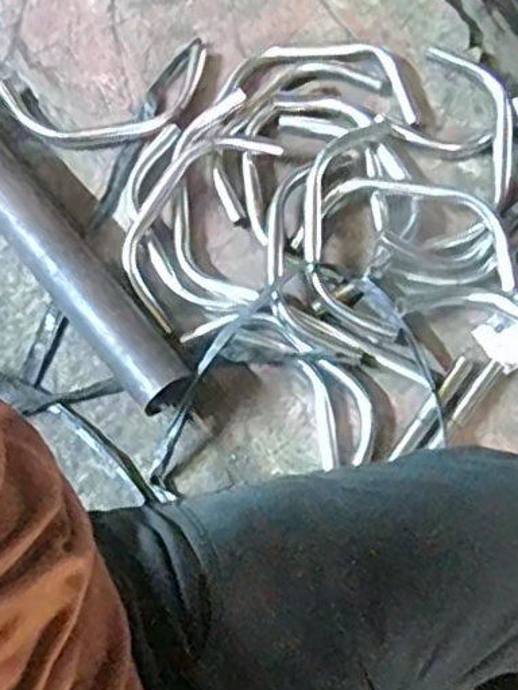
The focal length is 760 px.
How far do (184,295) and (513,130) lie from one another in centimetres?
38.1

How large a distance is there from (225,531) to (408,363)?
0.345m

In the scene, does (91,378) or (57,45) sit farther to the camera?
(57,45)

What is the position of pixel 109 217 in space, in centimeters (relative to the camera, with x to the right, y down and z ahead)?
(-15.7, -13.4, 81.1)

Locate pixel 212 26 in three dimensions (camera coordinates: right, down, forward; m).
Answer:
(-0.052, -0.360, 0.876)

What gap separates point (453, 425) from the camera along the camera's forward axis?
72.1cm

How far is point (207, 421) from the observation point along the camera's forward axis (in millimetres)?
756

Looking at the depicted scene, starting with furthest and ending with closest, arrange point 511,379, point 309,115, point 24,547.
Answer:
1. point 309,115
2. point 511,379
3. point 24,547

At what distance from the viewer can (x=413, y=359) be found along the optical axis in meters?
0.742

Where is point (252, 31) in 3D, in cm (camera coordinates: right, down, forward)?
(-0.6, -35.2, 86.9)

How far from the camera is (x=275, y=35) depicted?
2.832 ft

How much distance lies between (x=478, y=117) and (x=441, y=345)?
0.260m

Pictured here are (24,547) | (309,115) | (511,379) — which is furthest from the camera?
(309,115)

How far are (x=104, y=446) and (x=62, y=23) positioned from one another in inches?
19.20

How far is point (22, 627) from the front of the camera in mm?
279

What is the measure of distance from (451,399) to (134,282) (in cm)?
33.5

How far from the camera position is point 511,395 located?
0.742m

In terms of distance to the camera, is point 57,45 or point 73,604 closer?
point 73,604

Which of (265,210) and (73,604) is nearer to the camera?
(73,604)

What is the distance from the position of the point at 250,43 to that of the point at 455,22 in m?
0.229

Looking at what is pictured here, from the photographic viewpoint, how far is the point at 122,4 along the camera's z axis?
888 millimetres

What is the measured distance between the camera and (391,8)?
868 mm

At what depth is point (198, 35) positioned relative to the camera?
2.849 feet
